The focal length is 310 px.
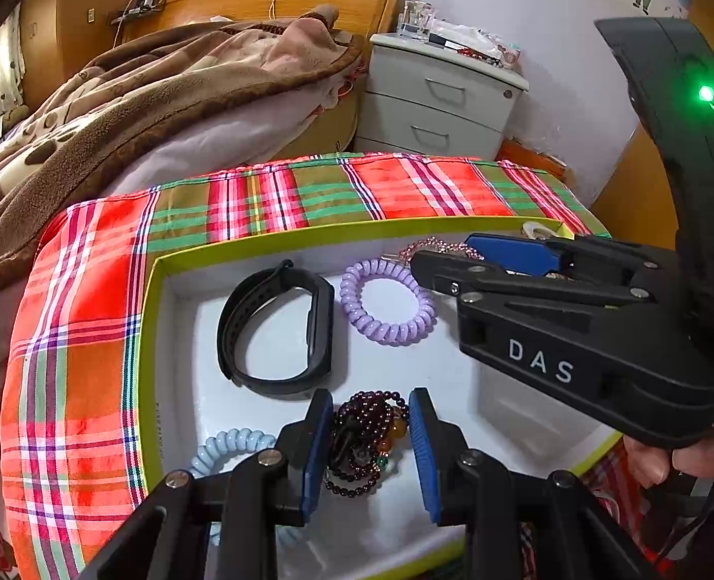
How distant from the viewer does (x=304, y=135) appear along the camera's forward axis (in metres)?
0.583

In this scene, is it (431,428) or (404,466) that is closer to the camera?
(431,428)

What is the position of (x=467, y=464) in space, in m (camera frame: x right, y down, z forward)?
(0.028, 0.045, 0.067)

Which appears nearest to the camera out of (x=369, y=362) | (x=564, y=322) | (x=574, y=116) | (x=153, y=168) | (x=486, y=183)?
(x=564, y=322)

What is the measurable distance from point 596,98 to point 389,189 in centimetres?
124.8

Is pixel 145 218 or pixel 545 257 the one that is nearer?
pixel 545 257

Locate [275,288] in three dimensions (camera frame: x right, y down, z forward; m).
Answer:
(-0.041, -0.001, 0.154)

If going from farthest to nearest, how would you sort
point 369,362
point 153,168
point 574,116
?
point 574,116, point 153,168, point 369,362

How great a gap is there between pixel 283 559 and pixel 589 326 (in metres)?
0.130

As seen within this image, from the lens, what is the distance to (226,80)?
1.268 feet

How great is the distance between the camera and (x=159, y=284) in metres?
0.129

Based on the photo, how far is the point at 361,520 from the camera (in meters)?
0.099

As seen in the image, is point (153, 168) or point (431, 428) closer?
point (431, 428)

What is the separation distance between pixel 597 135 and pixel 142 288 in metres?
1.450

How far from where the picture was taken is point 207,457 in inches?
3.98

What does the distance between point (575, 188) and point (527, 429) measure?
1359 millimetres

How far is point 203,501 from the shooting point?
0.193 feet

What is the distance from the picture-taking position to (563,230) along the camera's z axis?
0.205m

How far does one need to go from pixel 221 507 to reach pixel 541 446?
0.486 feet

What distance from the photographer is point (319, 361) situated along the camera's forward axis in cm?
12.4

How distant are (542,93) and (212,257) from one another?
127.7 centimetres

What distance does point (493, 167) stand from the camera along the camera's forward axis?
0.303m

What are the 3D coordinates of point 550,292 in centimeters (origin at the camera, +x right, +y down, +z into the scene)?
(5.9, 0.0, 8.2)
